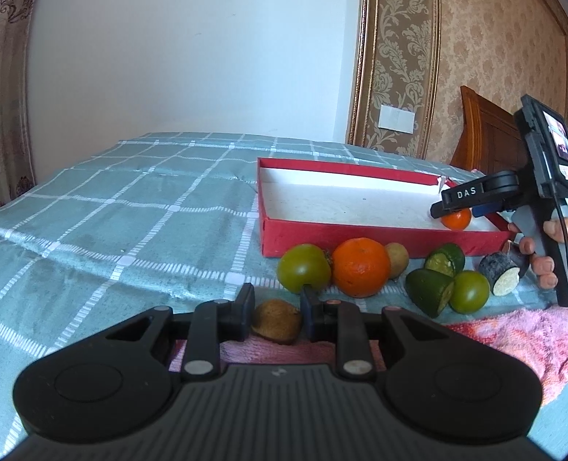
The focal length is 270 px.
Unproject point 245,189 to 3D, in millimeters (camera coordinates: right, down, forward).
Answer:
(-49, -53, 343)

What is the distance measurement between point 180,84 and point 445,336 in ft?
3.11

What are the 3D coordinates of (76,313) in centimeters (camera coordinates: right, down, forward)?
(-13.2, 5.4, 13.0)

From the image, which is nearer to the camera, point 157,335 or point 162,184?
point 157,335

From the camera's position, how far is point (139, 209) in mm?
268

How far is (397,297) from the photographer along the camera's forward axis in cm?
18.5

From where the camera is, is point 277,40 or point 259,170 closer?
point 259,170

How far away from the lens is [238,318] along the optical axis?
0.10 metres

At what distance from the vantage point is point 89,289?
0.498ft

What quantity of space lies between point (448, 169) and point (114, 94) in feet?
3.56

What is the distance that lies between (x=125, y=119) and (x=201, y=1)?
19.19 inches

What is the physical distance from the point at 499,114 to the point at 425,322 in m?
1.60

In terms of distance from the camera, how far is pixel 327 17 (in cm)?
75.1

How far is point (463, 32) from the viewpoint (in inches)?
32.72

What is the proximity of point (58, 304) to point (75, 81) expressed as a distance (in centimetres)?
95.1

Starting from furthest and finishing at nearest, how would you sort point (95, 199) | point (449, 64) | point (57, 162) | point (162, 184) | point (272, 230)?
point (449, 64) → point (57, 162) → point (162, 184) → point (95, 199) → point (272, 230)

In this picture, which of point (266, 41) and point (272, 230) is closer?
point (272, 230)

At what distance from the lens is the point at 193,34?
26.98 inches

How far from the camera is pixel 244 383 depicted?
56 mm

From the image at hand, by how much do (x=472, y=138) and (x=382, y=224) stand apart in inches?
42.81

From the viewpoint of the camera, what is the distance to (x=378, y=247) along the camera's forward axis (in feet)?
0.59

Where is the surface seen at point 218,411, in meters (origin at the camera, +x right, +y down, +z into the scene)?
(-0.013, 0.037, 0.046)

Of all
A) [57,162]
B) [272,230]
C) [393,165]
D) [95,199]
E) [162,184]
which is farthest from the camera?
[57,162]
